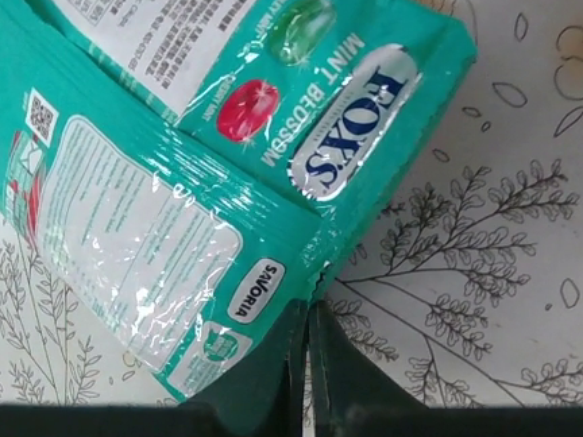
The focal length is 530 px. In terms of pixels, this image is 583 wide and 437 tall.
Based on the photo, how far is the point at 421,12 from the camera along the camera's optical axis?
0.116 m

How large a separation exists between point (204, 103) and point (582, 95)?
0.286ft

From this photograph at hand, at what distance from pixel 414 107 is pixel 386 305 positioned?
0.055m

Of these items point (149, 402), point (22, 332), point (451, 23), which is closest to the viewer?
point (451, 23)

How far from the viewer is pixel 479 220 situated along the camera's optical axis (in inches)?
5.08

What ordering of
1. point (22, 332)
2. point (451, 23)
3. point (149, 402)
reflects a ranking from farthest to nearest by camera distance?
point (22, 332) → point (149, 402) → point (451, 23)

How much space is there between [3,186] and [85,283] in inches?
1.55

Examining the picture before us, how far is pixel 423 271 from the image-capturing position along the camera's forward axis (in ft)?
0.449

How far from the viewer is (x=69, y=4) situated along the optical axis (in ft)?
0.452

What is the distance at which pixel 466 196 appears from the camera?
0.130 meters

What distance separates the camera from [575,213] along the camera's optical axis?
11.9 cm

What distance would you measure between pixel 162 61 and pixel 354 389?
0.297ft

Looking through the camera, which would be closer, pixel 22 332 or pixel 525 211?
pixel 525 211

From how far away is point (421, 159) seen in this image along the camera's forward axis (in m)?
0.134

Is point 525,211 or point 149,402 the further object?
point 149,402

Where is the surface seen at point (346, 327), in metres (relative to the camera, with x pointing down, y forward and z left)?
(0.031, 0.148, -0.016)

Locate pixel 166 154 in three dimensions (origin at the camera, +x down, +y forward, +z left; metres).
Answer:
(-0.016, 0.132, 0.031)

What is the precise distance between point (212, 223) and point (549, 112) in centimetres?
8.4

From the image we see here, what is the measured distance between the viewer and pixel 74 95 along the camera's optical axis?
139mm

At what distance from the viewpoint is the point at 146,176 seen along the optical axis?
135 mm

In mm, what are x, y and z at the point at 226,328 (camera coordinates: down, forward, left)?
(28, 135, 17)

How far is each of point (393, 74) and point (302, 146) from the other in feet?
0.084

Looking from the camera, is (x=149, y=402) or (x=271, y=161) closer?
(x=271, y=161)
